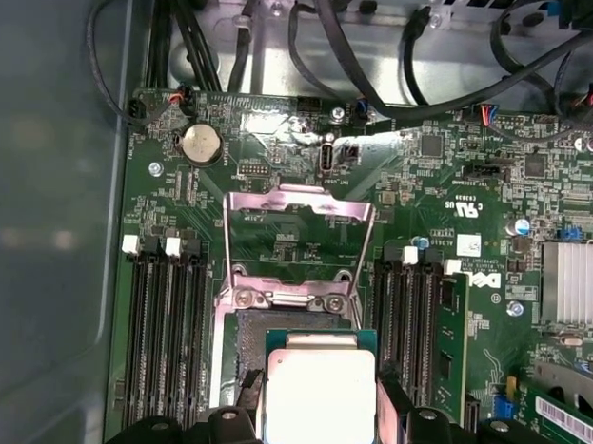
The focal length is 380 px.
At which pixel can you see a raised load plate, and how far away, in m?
(298, 212), 0.201 m

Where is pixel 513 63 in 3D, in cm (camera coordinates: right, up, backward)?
(11.3, 8.3, -19.5)

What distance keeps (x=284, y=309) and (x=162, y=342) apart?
0.212ft

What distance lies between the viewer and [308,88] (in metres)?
0.22

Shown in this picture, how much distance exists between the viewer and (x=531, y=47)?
22.5 cm

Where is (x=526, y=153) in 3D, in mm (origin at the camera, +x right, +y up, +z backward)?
(127, 38, -205)

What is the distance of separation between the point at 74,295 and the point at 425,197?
177 millimetres

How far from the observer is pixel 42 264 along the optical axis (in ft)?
0.46

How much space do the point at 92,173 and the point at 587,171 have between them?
0.843 feet

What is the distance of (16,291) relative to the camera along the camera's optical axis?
12.8 cm

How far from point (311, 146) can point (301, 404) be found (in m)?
0.13

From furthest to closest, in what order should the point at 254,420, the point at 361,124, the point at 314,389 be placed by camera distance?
the point at 361,124 → the point at 314,389 → the point at 254,420

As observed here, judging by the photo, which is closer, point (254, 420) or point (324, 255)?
point (254, 420)

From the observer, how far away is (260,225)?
0.655 feet

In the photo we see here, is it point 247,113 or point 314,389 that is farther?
point 247,113

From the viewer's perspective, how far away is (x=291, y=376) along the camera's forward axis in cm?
14.5

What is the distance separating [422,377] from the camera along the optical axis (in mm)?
193

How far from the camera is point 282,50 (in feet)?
0.73
